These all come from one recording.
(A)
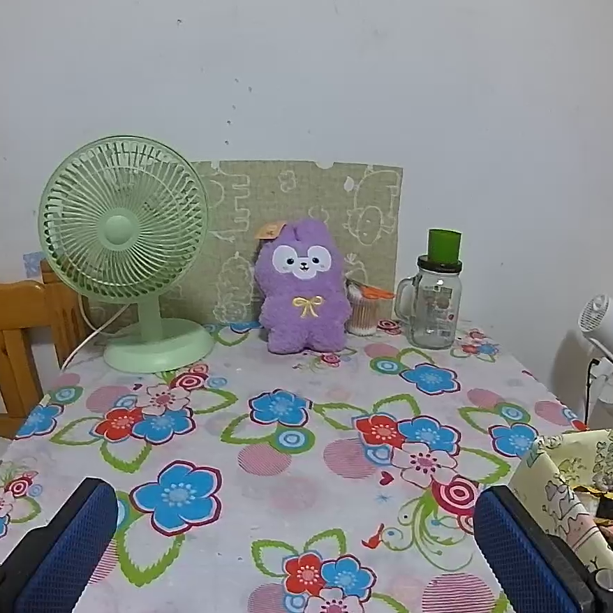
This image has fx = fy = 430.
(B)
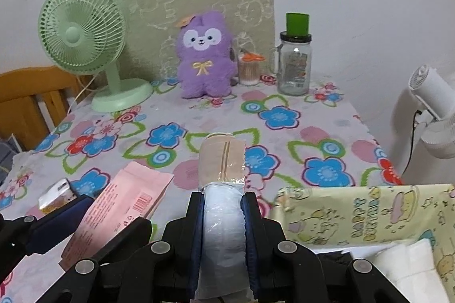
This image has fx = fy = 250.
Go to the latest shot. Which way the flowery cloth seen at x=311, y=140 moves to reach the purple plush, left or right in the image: left.
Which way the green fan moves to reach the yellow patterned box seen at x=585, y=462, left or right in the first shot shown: right.
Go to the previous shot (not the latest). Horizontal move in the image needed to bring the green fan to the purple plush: right.
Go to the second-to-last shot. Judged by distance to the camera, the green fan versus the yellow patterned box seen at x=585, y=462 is farther.
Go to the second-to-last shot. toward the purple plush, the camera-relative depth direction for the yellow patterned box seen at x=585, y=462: farther
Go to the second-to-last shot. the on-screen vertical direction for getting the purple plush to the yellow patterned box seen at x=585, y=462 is down
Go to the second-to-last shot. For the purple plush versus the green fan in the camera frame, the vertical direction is down.
